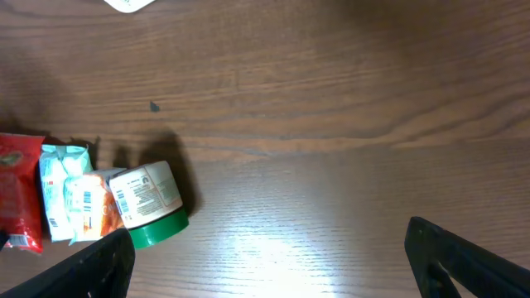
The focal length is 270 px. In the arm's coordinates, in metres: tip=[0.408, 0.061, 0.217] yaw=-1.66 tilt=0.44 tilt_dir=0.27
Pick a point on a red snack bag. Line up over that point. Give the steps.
Red snack bag: at (19, 146)
Spot straight below the gripper: (294, 175)
Offset right in the image: about -0.364 m
Offset up in the image: about 0.031 m
Image right, in the arm's axes = (cos(yaw), sin(yaw)) = (cos(-1.66), sin(-1.66)) = (-0.089, -0.996)
Image up, in the arm's axes = (-sin(yaw), cos(yaw)) = (0.996, -0.089)
Move = offset right * image right + offset up * image up = -0.364 * (-0.089, -0.996) + 0.031 * (0.996, -0.089) = (0.063, 0.360) m
New position = tip + move = (0.408, 0.061) + (0.063, 0.360) = (0.471, 0.421) m
Distance to move = sqrt(0.063^2 + 0.360^2) = 0.365 m
Lined up already (within 0.02 m)? 0.365 >= 0.02, so no
